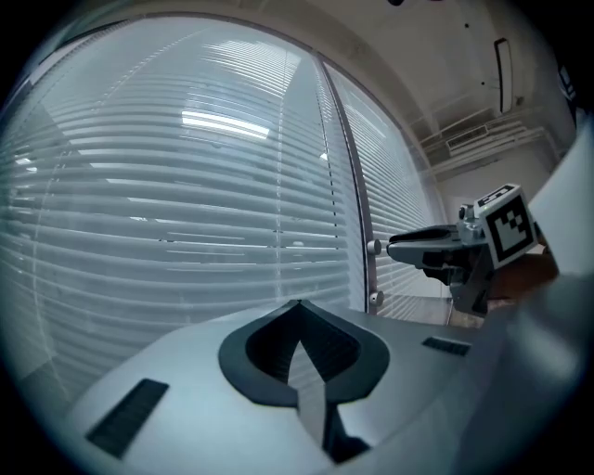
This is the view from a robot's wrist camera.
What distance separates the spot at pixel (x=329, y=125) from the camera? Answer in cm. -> roughly 27 cm
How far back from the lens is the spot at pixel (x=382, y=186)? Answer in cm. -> roughly 35 cm
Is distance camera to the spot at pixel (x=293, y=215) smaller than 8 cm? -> no
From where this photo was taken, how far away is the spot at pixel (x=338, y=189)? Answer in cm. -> roughly 24 cm
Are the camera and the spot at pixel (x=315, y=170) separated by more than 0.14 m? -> yes
